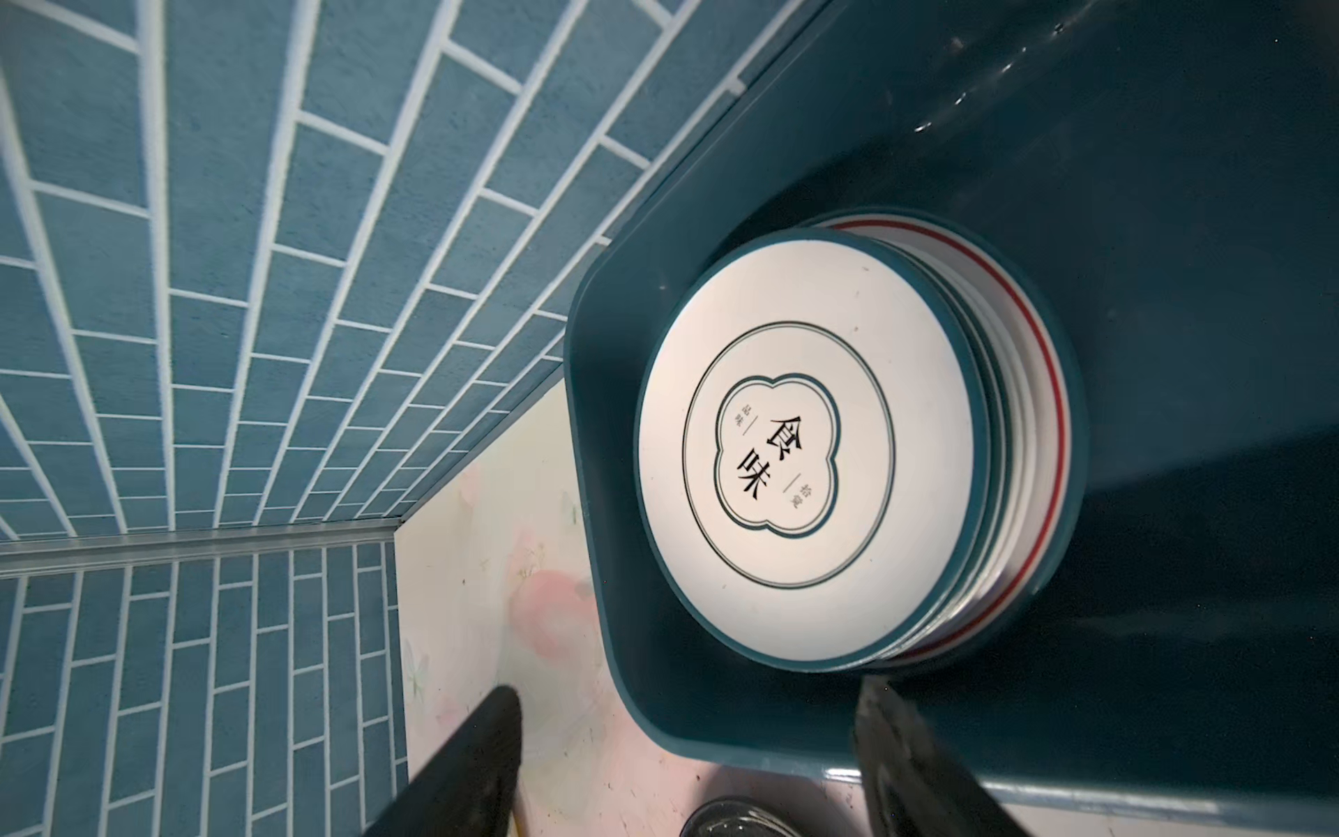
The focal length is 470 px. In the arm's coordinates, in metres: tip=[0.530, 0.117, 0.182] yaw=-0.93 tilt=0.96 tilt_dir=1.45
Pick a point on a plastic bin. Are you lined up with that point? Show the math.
Plastic bin: at (1132, 152)
Going straight down, the gripper lands at: (898, 612)
Error right in the picture ≈ 0.077 m
Error up in the picture ≈ 0.155 m
Picture right, in the arm's axes = (cos(yaw), sin(yaw)) = (cos(-0.93), sin(-0.93)) = (0.598, -0.802)
Picture up, in the arm's axes = (-sin(yaw), cos(yaw)) = (0.802, 0.598)
Move = error right · picture right + error up · picture up = 0.077 · (0.598, -0.802) + 0.155 · (0.802, 0.598) = (0.170, 0.031) m
New position = tip + move = (0.530, 0.117) + (0.170, 0.031) = (0.700, 0.148) m
Distance to move = √(0.170² + 0.031²) = 0.173 m
Lined up (within 0.02 m)? 0.173 ≥ 0.02, so no
